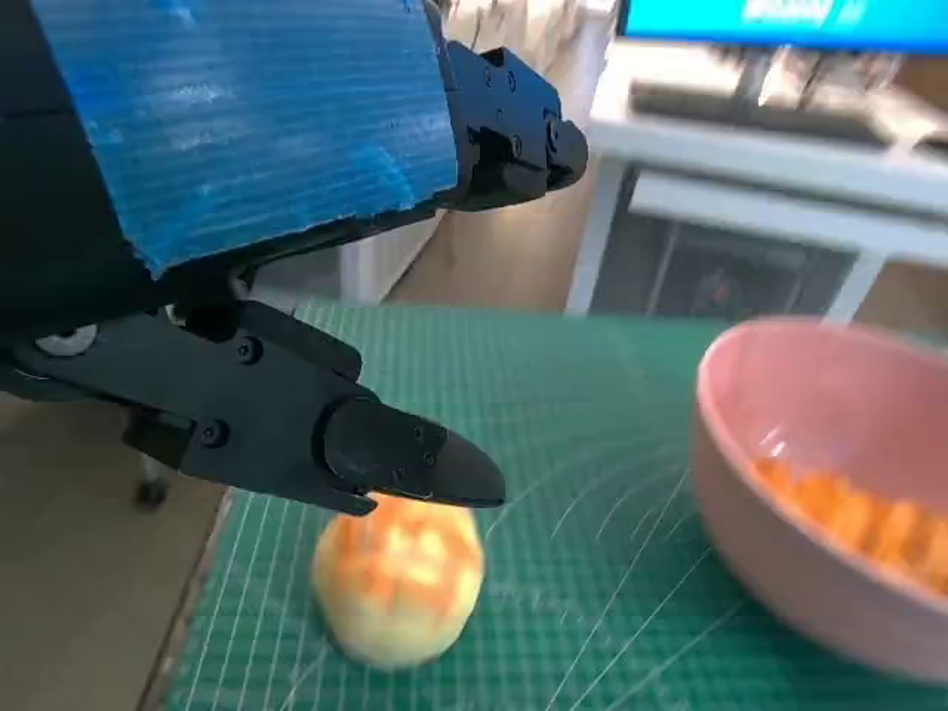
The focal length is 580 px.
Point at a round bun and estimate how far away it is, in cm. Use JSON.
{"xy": [396, 576], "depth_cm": 22.5}
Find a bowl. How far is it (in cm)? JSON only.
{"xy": [802, 391], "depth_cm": 33.0}
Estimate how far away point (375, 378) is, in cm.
38.8
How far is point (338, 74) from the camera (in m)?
0.062
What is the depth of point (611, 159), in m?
0.923
